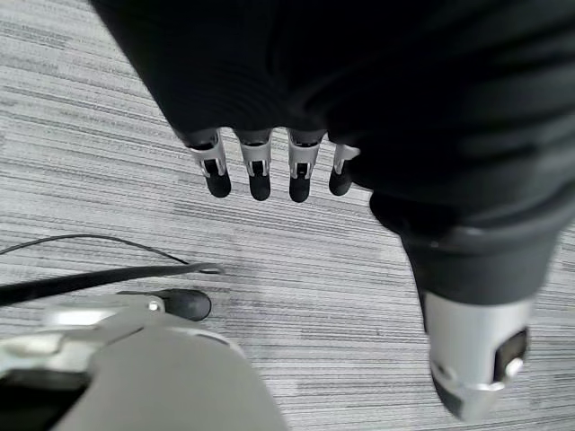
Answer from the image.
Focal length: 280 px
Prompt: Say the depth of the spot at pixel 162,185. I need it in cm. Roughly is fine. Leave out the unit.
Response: 61

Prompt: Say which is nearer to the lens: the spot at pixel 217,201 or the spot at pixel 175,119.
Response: spot at pixel 175,119

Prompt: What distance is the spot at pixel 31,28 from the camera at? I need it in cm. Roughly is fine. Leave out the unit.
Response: 57

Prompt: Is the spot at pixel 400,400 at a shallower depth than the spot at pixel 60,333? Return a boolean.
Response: False

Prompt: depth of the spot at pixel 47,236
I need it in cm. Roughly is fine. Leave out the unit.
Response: 54

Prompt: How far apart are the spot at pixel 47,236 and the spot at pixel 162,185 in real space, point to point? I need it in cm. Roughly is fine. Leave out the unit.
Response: 23

